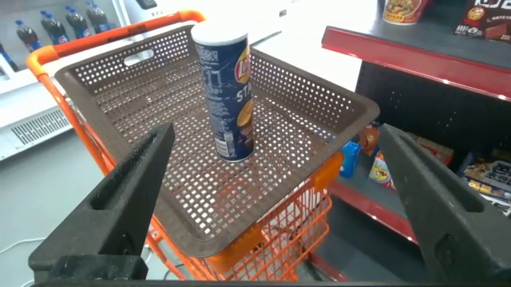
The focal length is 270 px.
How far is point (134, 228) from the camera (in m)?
0.089
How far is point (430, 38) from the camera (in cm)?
49.8
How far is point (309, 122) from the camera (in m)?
0.523
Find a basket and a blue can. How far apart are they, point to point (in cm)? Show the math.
Basket: pixel (219, 194), depth ≈ 41.6 cm
Blue can: pixel (220, 40), depth ≈ 30.7 cm
Gap across the image ≈ 19.8 cm
Depth gap = 41.6 - 30.7 = 10.9 cm
Straight-line distance = sqrt(gap across the image^2 + depth gap^2) = sqrt(19.8^2 + 10.9^2) = 22.6 cm
